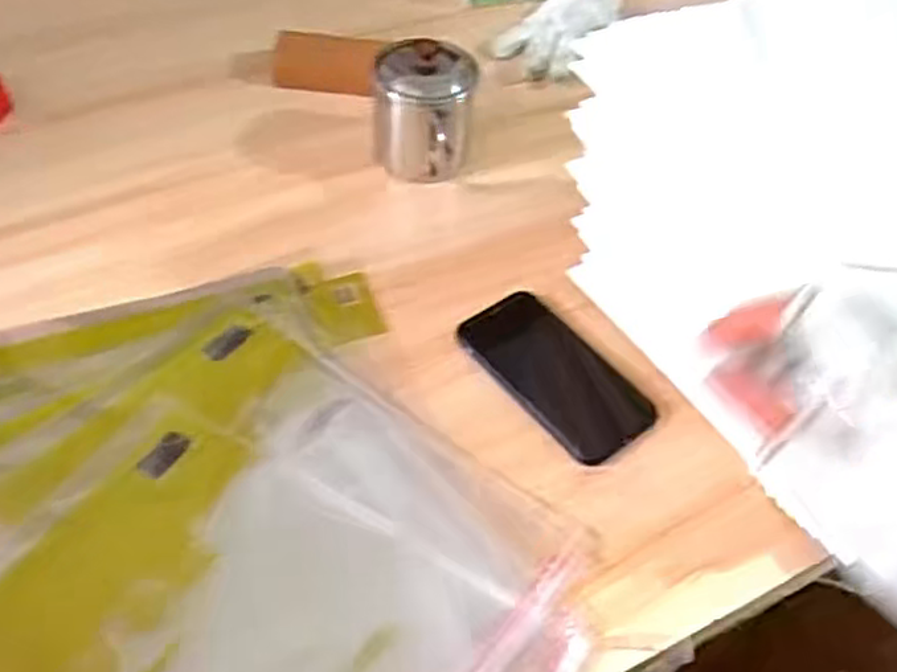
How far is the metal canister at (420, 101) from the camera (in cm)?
74.7
